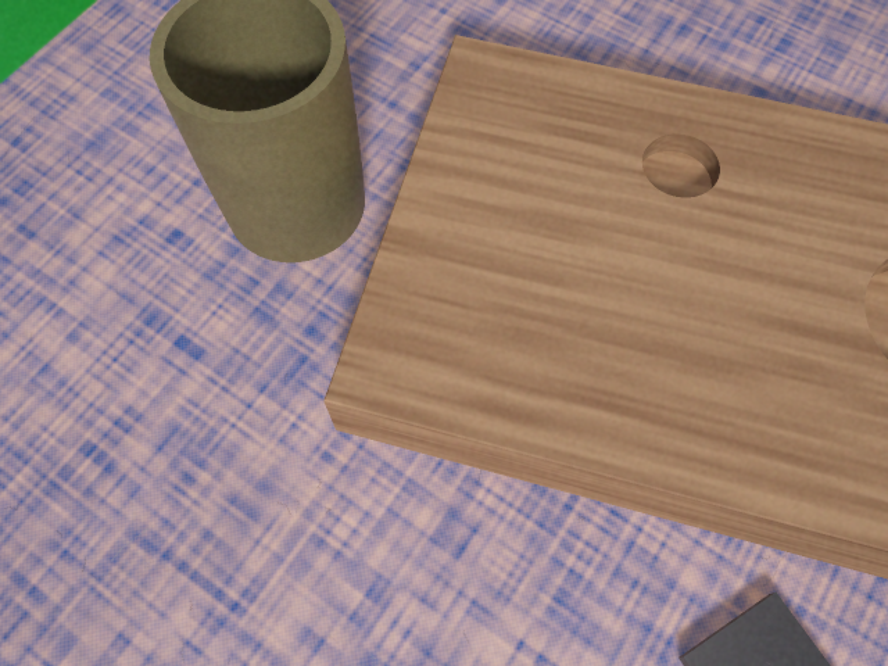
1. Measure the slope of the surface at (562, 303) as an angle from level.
About 0°.
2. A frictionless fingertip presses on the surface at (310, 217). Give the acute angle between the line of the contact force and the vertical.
About 88°.
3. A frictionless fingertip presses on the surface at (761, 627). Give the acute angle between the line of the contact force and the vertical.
About 0°.
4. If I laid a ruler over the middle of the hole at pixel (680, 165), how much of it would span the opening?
About 1.0 inches.
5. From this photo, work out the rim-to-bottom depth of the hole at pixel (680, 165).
About 0.3 inches.
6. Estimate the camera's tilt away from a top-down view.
About 24°.
